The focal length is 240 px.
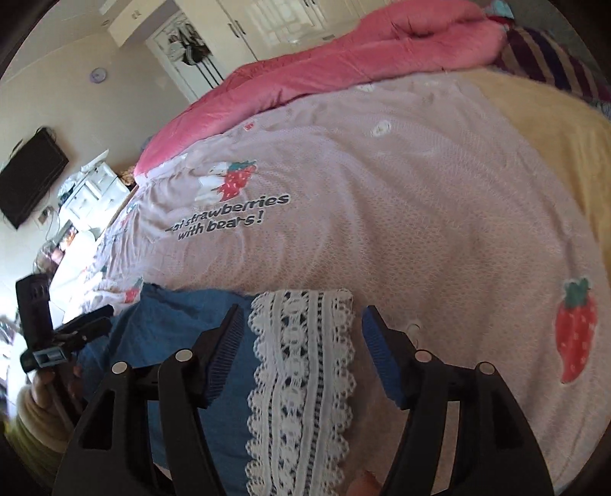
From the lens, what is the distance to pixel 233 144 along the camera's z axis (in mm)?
498

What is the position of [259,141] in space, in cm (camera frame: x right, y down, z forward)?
(-9.0, -22.4, 43.6)

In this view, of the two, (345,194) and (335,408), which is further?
(345,194)

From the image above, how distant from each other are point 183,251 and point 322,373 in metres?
0.293

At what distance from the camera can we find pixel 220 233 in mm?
306

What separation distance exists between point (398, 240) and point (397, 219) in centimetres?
2.2

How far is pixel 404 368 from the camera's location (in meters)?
0.067

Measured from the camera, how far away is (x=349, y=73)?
45.5 cm

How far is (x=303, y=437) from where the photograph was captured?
0.329 feet

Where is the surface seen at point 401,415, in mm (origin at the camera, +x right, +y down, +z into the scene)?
(57, 95, 102)

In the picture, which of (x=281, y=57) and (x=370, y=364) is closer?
(x=370, y=364)

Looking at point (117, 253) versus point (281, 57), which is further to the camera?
point (281, 57)

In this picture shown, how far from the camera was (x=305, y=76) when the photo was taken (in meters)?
0.489

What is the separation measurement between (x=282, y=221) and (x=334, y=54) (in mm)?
542

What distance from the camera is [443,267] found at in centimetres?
14.6

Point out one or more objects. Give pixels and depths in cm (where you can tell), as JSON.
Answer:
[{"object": "denim", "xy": [183, 324], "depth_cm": 20.0}, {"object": "wall TV", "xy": [31, 176]}, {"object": "lace hem", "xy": [302, 363]}]

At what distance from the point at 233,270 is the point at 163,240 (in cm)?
24.3

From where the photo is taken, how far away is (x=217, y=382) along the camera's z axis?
7.2 centimetres
